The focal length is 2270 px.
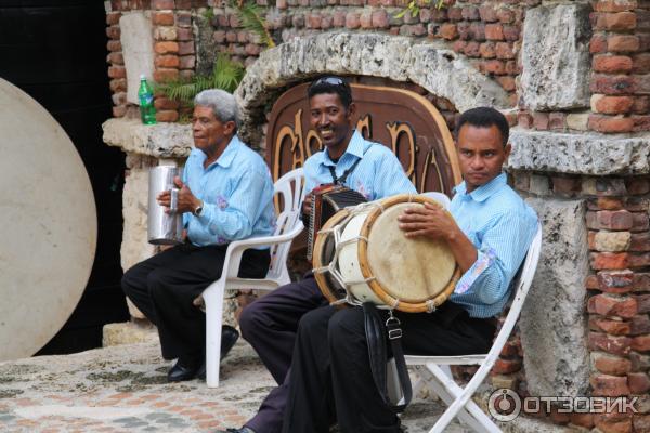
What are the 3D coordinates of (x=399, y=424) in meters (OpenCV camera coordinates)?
(0.25, 0.71, 7.72)

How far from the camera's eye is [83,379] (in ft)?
35.8

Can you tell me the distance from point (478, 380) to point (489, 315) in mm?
274

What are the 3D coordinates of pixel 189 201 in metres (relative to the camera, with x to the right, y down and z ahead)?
(-0.59, -0.06, 9.83)

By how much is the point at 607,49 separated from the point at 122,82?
6248 millimetres

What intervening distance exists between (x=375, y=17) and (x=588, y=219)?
2423 millimetres

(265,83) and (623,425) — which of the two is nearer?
(623,425)

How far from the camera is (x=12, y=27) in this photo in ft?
44.7

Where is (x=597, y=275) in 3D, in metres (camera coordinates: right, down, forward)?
(0.96, 0.21, 8.00)

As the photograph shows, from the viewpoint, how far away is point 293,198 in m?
10.9

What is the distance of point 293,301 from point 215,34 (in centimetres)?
409

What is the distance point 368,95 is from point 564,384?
2499mm

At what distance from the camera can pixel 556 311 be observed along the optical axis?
26.8 feet

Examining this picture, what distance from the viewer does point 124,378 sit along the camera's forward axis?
10845mm

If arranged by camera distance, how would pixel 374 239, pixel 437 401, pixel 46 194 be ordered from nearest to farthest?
1. pixel 374 239
2. pixel 437 401
3. pixel 46 194

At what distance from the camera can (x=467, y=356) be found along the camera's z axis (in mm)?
7588

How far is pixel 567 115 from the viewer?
8.13m

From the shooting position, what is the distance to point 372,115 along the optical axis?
10285 millimetres

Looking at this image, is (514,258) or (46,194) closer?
(514,258)

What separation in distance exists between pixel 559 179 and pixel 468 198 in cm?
50

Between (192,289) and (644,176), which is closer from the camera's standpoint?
(644,176)

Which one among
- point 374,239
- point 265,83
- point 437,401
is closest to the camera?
point 374,239

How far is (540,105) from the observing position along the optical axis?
8.22 metres
